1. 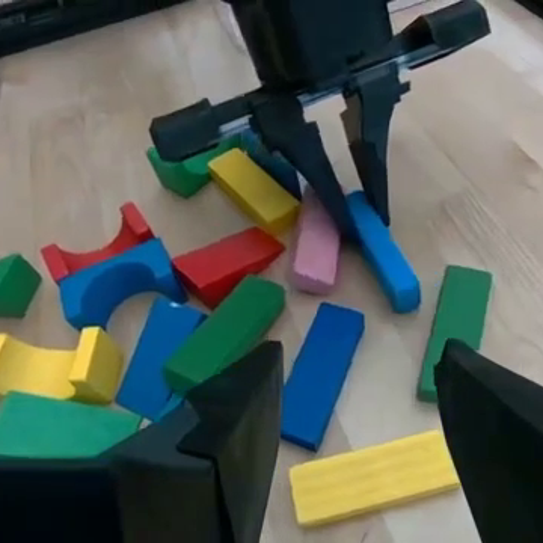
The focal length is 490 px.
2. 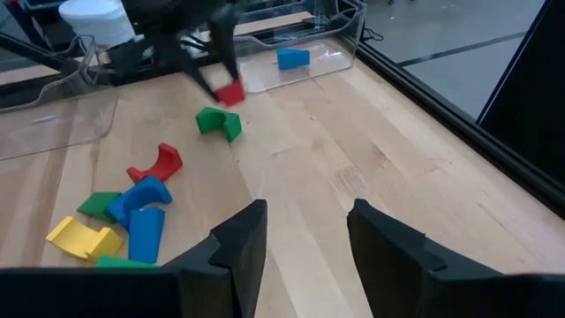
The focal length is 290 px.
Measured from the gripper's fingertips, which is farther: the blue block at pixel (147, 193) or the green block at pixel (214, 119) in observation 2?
The green block
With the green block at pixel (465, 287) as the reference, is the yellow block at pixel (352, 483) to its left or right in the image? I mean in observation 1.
Left
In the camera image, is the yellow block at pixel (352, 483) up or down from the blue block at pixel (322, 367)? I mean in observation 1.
Down
